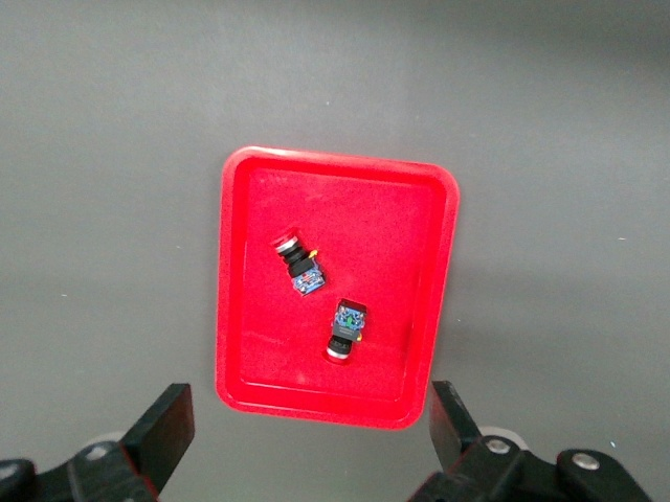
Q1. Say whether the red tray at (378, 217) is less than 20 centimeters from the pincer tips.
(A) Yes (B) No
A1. B

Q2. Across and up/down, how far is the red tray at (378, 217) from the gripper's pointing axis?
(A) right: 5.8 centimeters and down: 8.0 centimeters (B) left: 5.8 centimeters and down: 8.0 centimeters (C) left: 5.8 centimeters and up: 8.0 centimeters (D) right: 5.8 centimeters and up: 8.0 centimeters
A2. D

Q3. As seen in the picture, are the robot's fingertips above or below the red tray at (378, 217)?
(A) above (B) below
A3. B

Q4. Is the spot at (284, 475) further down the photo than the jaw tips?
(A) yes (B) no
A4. A

